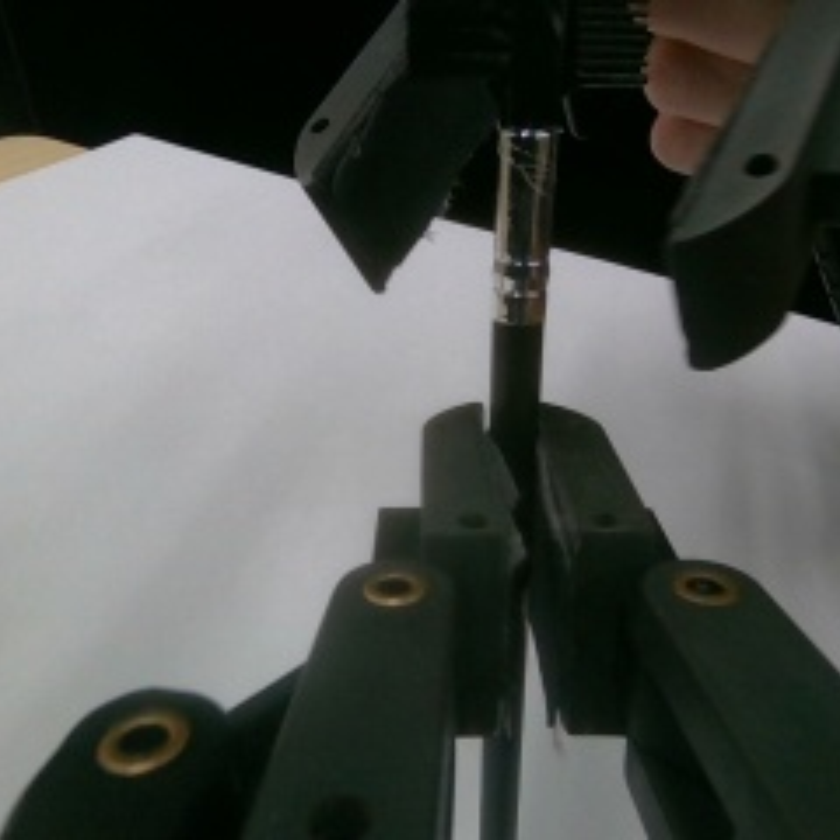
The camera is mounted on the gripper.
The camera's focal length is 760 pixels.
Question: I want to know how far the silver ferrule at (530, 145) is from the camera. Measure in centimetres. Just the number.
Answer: 8.6

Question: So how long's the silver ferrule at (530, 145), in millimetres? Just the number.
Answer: 22

